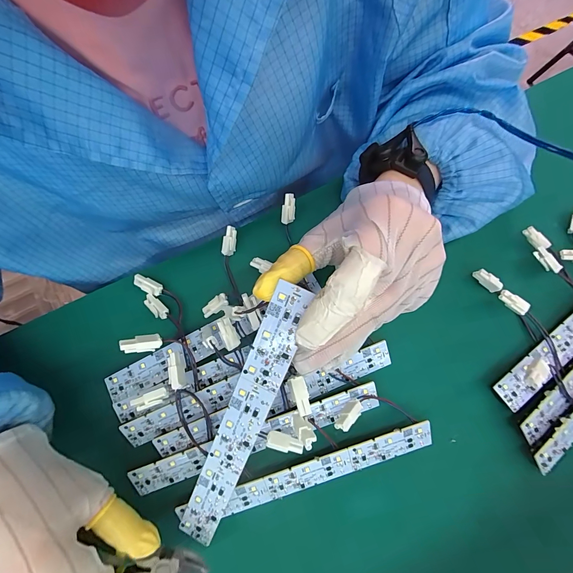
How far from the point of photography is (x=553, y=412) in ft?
0.78

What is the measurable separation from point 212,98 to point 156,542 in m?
0.26

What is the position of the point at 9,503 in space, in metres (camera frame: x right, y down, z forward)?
(-0.136, 0.107, 0.153)

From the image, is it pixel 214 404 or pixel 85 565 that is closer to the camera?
pixel 85 565

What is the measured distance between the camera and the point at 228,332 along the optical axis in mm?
210

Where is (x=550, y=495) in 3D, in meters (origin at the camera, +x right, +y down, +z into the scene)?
(0.192, 0.153, 0.226)

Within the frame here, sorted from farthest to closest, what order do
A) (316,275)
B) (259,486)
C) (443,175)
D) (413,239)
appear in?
(443,175) > (259,486) > (316,275) > (413,239)

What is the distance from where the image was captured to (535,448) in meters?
0.23

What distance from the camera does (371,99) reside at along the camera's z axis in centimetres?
26.3

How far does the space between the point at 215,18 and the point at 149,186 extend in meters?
0.11

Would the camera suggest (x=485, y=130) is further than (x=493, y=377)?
No

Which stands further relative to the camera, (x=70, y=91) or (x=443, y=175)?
(x=443, y=175)

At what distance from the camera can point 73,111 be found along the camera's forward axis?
0.16 meters

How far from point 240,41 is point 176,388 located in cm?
21.4

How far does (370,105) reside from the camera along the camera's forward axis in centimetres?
26.8

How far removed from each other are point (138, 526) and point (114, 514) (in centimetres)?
1.6

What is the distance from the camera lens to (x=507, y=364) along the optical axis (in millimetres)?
257

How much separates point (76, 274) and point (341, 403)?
0.25 metres

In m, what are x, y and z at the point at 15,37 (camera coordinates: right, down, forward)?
(-0.120, -0.110, 0.137)

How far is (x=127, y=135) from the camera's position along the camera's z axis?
0.18 metres

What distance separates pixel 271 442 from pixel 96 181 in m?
0.21

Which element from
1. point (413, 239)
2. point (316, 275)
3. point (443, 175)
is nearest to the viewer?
point (413, 239)

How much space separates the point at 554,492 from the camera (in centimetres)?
22.7
